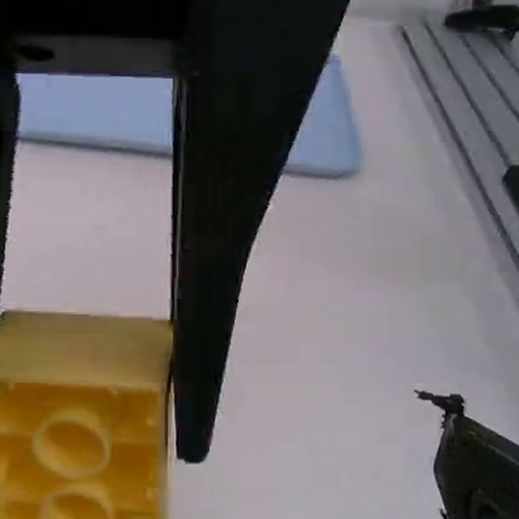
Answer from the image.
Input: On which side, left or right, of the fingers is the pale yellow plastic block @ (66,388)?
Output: left
